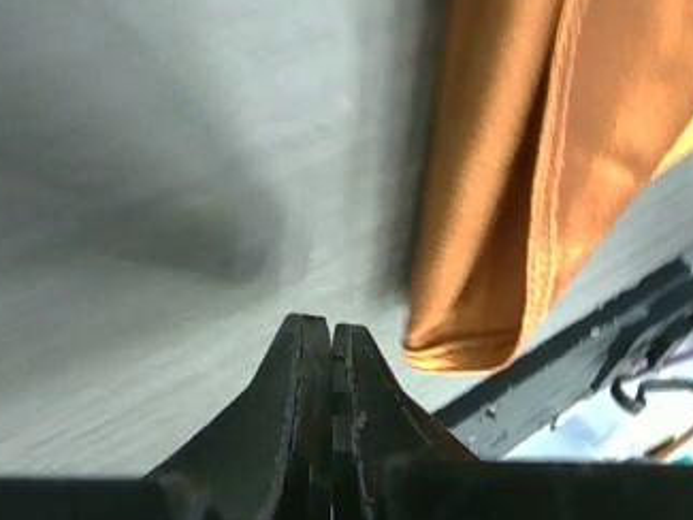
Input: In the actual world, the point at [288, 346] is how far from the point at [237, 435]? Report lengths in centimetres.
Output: 3.5 centimeters
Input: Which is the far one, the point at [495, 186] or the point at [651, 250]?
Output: The point at [651, 250]
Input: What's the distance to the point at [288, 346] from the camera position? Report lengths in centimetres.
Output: 12.5 centimeters
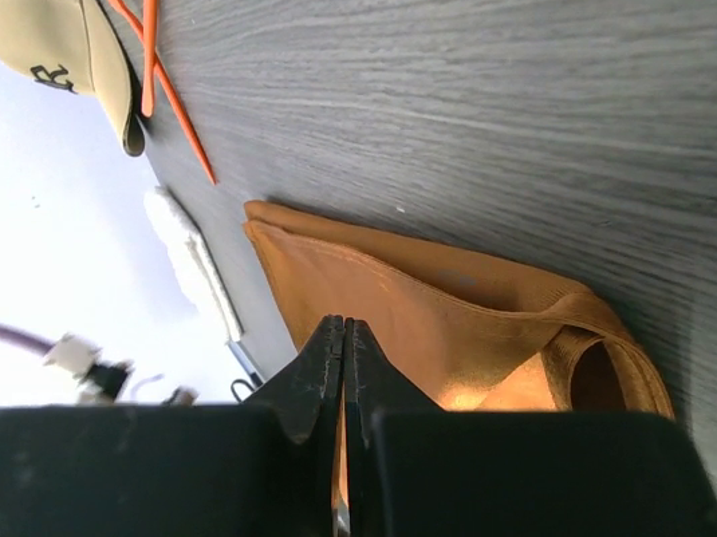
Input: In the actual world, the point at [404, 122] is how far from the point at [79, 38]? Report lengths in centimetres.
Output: 50.6 centimeters
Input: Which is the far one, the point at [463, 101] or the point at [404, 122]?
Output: The point at [404, 122]
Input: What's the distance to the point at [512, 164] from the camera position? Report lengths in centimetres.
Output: 11.3 centimeters
